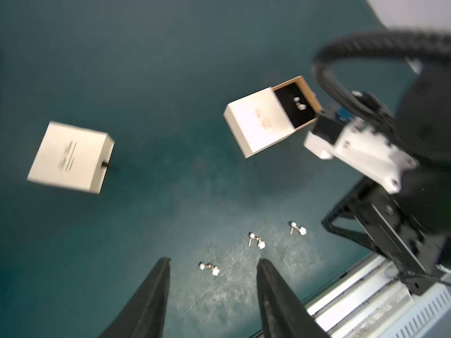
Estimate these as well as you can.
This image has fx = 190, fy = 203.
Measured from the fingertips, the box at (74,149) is 10.7 inches away.
